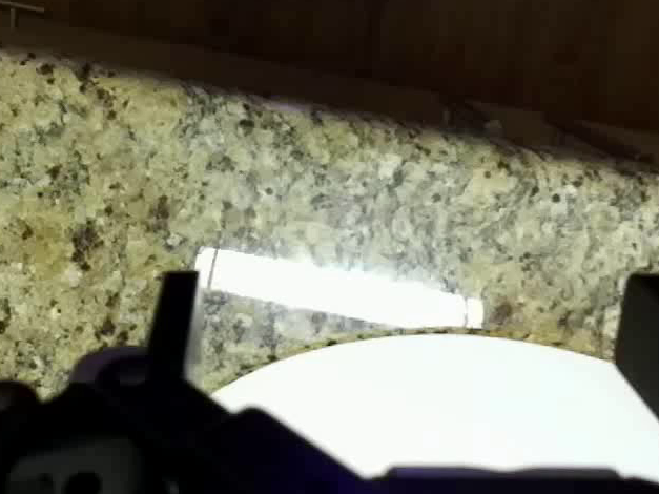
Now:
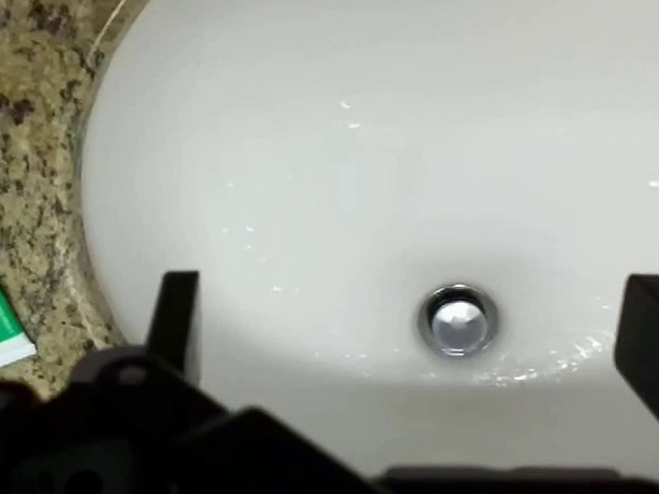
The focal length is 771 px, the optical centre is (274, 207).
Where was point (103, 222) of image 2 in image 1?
out of view
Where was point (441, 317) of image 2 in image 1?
out of view
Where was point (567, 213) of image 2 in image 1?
out of view
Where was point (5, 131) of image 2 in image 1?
hidden
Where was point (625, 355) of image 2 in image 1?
on the gripper
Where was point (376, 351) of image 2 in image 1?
out of view
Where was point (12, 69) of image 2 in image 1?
hidden
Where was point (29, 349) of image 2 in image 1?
out of view
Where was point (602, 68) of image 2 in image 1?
out of view
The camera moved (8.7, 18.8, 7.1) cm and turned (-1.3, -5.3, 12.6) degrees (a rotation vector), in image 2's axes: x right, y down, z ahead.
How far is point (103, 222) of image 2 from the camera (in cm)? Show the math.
Same point in image 1: out of view, so can't triangulate
Depth ~ 38.7 cm
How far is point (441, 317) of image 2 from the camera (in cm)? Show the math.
Same point in image 1: out of view, so can't triangulate
Depth ~ 38.1 cm
